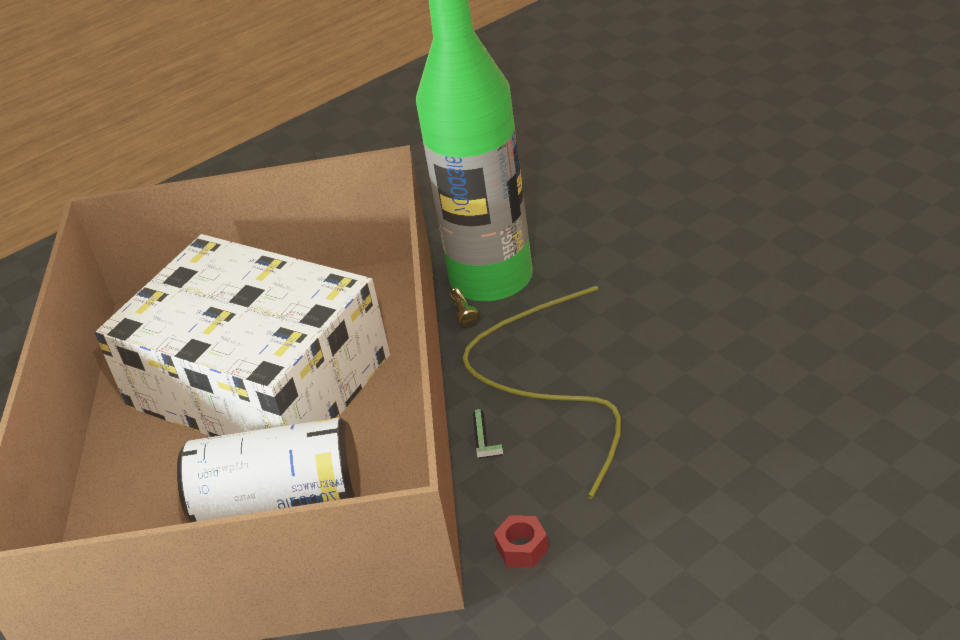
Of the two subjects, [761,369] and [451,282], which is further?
[451,282]

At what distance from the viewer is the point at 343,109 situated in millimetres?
1363

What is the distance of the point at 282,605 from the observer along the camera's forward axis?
816 millimetres

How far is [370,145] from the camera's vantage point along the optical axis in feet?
4.263

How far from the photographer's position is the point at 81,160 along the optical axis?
2867 mm

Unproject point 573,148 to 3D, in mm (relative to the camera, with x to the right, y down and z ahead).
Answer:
(94, -173, 1246)

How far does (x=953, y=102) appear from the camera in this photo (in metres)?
1.222

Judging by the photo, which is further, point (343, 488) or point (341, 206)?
point (341, 206)

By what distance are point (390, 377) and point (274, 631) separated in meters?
0.254

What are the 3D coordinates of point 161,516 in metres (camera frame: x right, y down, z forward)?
(-0.240, 0.148, 0.930)

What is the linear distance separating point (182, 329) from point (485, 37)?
638 mm

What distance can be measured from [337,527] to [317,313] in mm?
233

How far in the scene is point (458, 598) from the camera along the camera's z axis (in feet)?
2.714

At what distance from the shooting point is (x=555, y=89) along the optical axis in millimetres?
1338

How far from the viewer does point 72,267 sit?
103.9cm

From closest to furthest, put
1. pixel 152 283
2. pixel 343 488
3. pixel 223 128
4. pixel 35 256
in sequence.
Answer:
pixel 343 488
pixel 152 283
pixel 35 256
pixel 223 128

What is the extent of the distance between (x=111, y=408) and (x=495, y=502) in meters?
0.349
